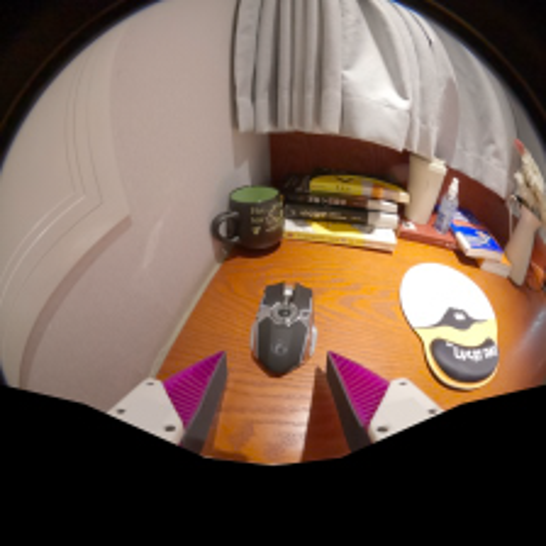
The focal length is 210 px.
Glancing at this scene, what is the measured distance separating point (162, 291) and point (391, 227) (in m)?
0.394

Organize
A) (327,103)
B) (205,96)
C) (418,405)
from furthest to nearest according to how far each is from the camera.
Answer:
(327,103)
(205,96)
(418,405)

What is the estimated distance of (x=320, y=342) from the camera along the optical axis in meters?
0.235

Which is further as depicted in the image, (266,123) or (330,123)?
(266,123)

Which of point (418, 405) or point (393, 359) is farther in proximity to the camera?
point (393, 359)

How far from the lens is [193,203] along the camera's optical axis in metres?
0.254

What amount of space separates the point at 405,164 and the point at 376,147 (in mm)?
91

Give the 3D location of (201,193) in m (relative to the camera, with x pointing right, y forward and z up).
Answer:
(-0.098, 0.264, 0.107)

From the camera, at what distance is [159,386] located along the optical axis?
9.2 cm

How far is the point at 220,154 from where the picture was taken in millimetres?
288

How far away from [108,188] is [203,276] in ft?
0.666

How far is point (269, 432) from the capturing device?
0.159 meters

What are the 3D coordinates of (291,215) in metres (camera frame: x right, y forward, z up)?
(0.034, 0.400, 0.109)

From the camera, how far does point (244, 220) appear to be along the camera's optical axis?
0.311m

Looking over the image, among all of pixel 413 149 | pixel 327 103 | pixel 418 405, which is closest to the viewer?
pixel 418 405

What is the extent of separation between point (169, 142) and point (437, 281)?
0.440 meters

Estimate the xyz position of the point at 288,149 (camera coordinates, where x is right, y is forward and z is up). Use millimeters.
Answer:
(40, 483, 315)

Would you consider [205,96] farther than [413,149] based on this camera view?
No

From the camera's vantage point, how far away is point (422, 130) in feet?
0.747

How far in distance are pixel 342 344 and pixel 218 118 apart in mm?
355

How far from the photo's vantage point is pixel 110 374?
137 mm

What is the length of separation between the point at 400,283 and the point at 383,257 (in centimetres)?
7.0

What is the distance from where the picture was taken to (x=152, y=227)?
19.0 cm
